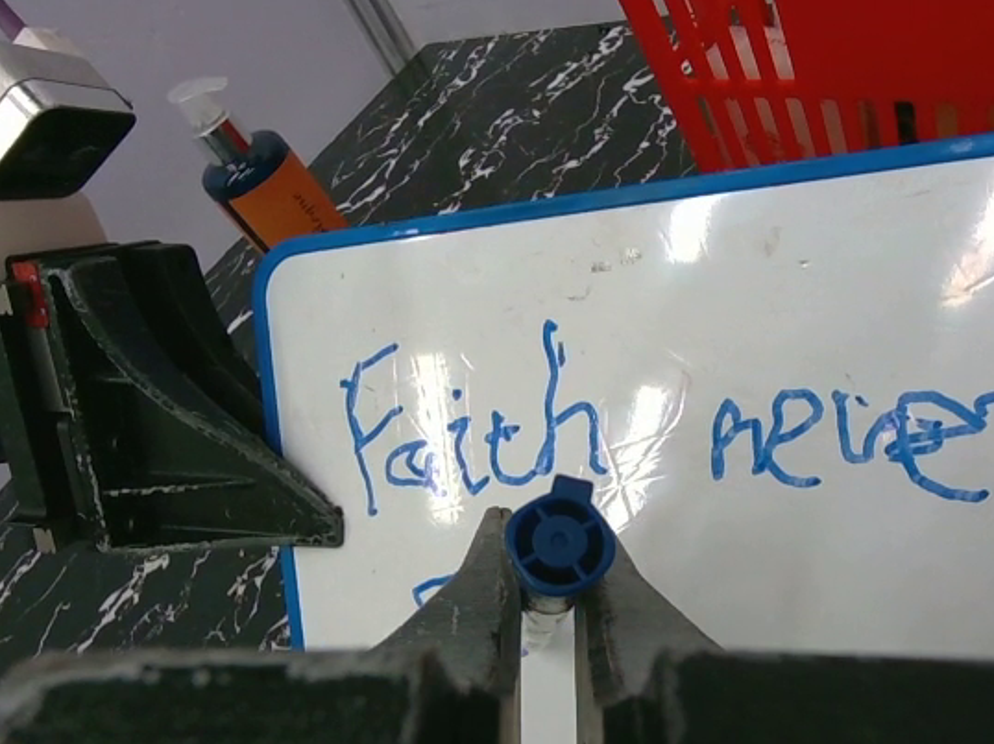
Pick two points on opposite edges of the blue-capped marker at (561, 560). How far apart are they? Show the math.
Physical size ≈ 1.4 cm
Edge pixels: (516, 568), (614, 551)
Size in the image = √((614 − 516)² + (568 − 551)²) = 99 px
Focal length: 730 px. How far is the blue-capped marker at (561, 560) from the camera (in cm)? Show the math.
Distance = focal length × physical size / size in the image = 730 × 1.4 / 99 = 10.3 cm
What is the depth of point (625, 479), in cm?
22.1
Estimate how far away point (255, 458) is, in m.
0.250
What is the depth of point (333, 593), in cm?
26.5
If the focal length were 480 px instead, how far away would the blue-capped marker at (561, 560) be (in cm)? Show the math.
Distance = focal length × physical size / size in the image = 480 × 1.4 / 99 = 6.8 cm
